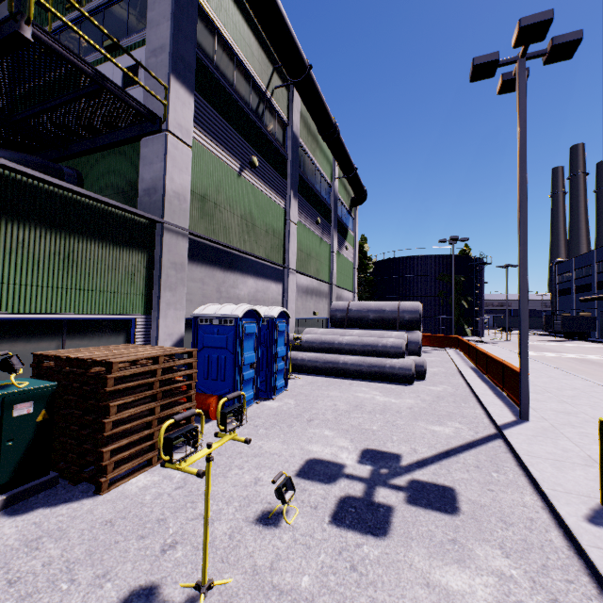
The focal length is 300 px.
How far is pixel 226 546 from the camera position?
352 centimetres

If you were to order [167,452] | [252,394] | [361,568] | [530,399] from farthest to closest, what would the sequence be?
[530,399], [252,394], [361,568], [167,452]

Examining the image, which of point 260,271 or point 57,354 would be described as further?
point 260,271

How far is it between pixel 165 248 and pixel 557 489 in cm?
935

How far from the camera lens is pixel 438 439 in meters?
6.79

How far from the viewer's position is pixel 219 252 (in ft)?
34.4

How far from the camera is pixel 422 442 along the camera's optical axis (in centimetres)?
662

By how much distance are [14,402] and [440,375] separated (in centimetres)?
1494

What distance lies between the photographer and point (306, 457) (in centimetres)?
578

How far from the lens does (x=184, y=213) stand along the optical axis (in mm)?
8672

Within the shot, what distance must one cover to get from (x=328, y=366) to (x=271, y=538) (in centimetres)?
997

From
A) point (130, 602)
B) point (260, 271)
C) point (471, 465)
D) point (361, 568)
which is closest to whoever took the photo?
point (130, 602)

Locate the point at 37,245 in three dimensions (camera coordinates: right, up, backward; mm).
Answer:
(-4886, 1036, -5574)

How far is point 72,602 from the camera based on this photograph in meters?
2.80

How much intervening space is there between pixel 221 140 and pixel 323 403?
31.4ft

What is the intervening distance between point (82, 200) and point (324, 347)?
34.9 ft

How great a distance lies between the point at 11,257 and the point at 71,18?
35.0ft

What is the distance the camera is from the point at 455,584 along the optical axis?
3.09m

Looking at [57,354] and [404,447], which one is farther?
[404,447]

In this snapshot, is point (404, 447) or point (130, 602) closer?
point (130, 602)

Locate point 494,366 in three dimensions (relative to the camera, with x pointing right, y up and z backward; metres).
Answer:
(7.87, -2.67, -12.31)

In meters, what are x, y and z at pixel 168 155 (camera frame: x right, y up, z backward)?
(-3.59, 3.92, -8.12)

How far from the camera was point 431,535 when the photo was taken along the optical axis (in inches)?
149
